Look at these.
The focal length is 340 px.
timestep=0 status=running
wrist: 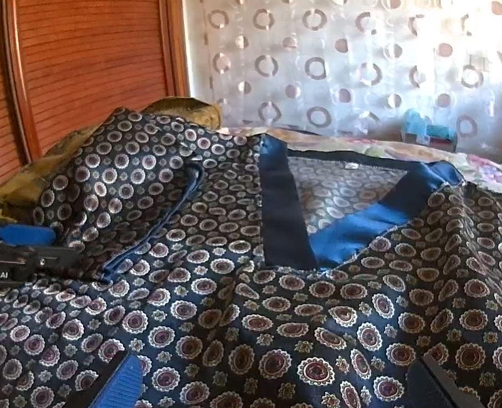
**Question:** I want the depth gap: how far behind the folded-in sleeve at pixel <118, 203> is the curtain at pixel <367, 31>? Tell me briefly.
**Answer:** About 144.2 centimeters further away.

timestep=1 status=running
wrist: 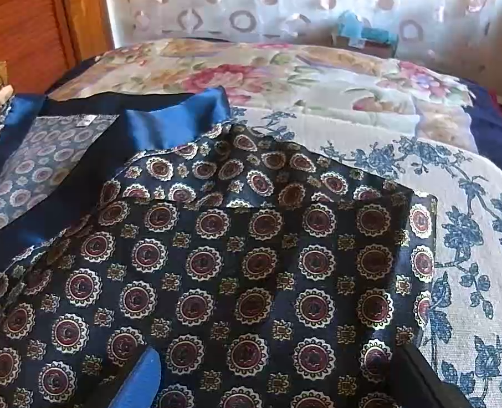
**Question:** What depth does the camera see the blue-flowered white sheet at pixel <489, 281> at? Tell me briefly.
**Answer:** Looks like 12.8 centimeters.

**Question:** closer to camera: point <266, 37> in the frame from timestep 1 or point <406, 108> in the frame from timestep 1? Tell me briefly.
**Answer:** Point <406, 108> in the frame from timestep 1 sits closer.

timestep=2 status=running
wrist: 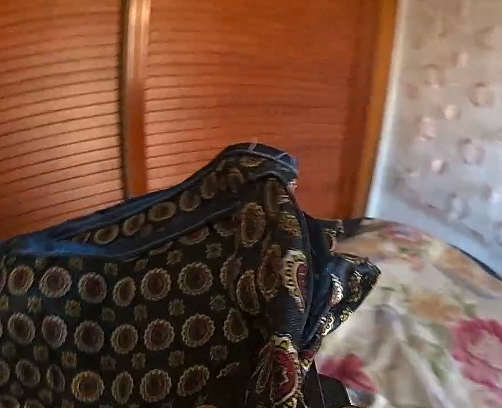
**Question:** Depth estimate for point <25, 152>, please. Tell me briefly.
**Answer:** I'd estimate 57.5 centimeters.

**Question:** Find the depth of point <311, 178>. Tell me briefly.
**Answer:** 101.4 centimeters or so.

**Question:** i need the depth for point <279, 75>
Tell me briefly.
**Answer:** Around 82.1 centimeters.

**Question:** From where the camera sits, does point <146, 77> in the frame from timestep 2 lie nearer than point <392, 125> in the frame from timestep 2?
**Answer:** Yep.

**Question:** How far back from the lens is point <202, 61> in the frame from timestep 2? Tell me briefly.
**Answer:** 69.9 centimeters.

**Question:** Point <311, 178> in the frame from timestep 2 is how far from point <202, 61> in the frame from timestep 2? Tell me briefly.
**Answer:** It comes to 48.7 centimeters.

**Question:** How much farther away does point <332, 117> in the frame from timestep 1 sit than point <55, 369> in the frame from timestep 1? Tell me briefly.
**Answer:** Around 68.0 centimeters, I think.

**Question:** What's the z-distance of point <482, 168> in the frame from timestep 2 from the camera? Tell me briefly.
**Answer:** The camera is 146.4 centimeters from point <482, 168> in the frame from timestep 2.

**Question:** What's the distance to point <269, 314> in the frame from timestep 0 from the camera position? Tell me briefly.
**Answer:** It's about 16.8 centimeters away.

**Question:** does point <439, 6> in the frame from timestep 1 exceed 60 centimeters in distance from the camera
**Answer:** Yep.

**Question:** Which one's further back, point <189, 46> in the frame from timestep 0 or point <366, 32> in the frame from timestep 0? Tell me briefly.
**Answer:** Point <189, 46> in the frame from timestep 0 lies farther out.

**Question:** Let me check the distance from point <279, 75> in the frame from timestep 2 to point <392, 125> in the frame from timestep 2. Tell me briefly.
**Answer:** Best guess: 134.5 centimeters.

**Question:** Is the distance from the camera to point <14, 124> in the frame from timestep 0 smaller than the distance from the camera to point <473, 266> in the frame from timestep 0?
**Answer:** Nope.

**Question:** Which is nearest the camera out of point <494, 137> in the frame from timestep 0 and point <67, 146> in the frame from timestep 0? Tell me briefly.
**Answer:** Point <67, 146> in the frame from timestep 0 is closer to the camera.

